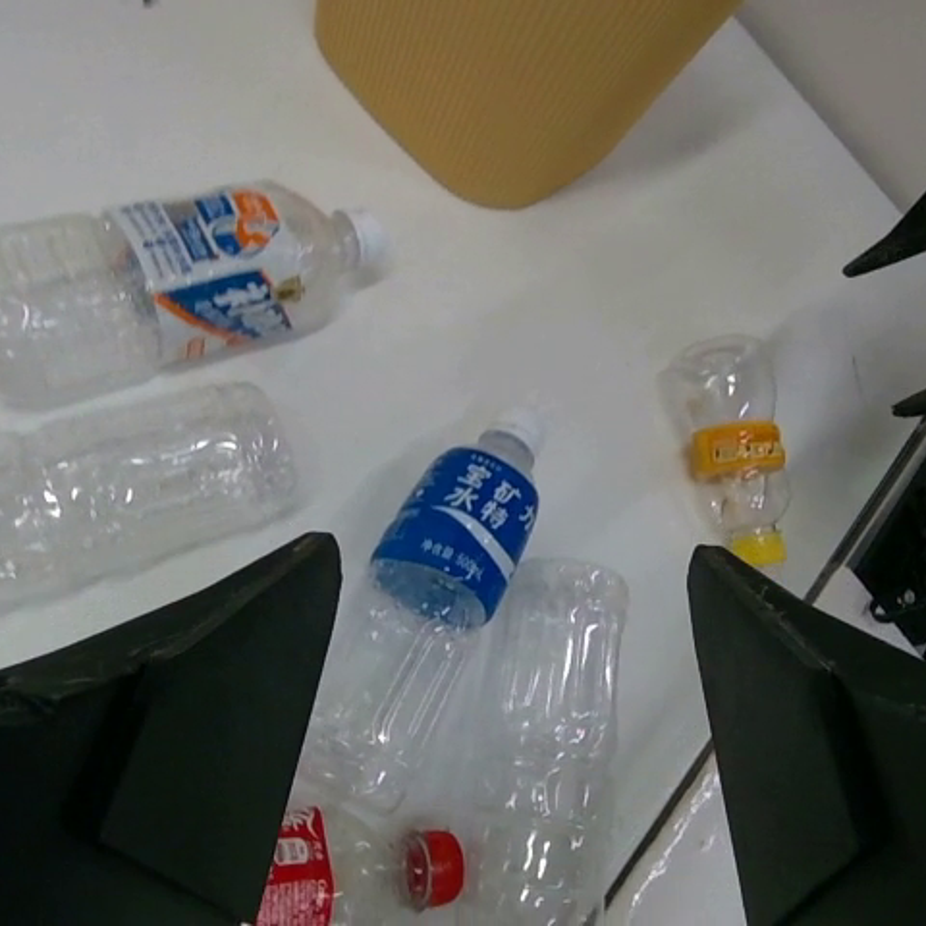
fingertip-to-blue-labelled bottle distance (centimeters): 19.0
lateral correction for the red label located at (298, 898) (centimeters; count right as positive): -8.2
